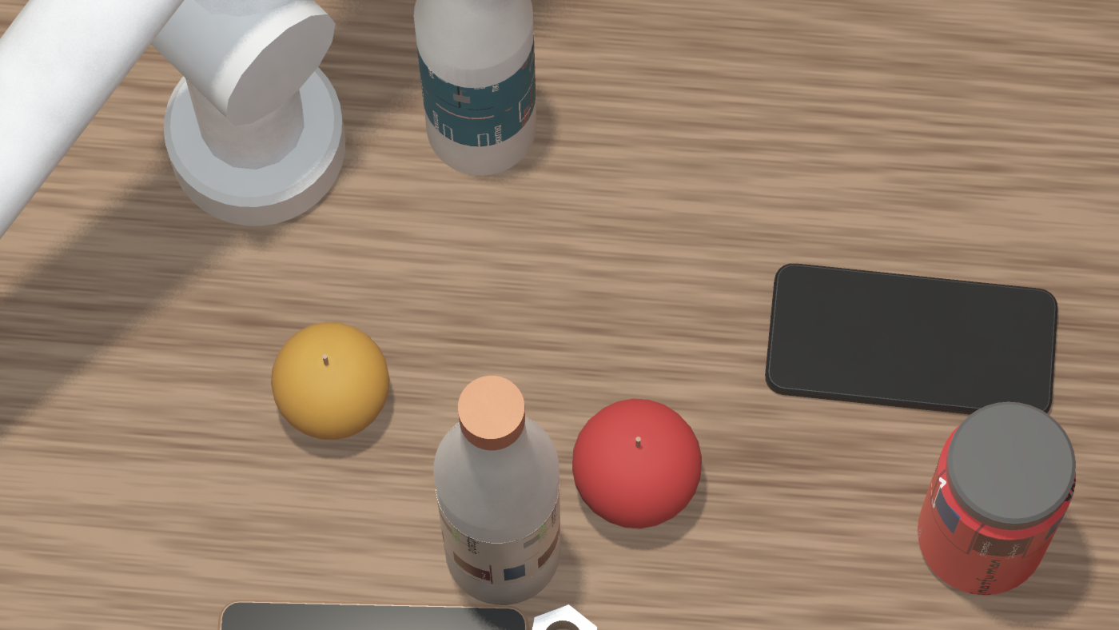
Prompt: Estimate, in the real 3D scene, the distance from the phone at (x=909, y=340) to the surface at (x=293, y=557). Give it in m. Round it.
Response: 0.3 metres

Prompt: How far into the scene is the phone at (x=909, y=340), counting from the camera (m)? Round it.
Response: 1.7 metres

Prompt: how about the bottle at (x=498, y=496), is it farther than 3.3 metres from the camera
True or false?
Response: False

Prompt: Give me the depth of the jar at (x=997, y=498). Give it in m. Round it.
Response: 1.5 metres

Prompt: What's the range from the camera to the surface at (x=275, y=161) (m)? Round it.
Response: 1.7 metres

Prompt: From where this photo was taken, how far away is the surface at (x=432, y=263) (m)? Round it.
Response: 1.7 metres

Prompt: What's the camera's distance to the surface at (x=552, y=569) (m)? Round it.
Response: 1.6 metres

